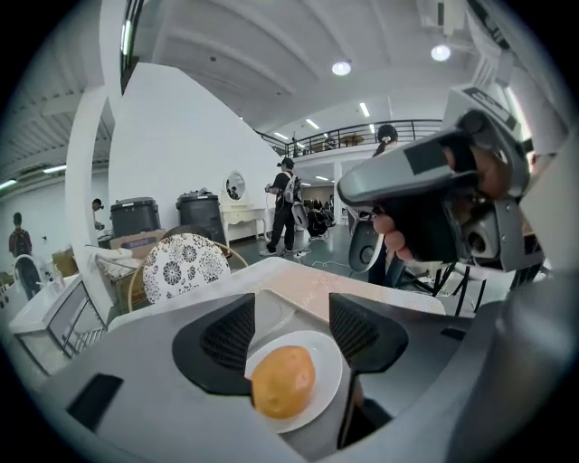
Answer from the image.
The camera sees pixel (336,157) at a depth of 453 centimeters.
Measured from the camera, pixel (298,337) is 18 centimeters away.
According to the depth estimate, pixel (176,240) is 52 centimeters from the camera.
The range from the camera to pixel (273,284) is 38 centimeters.
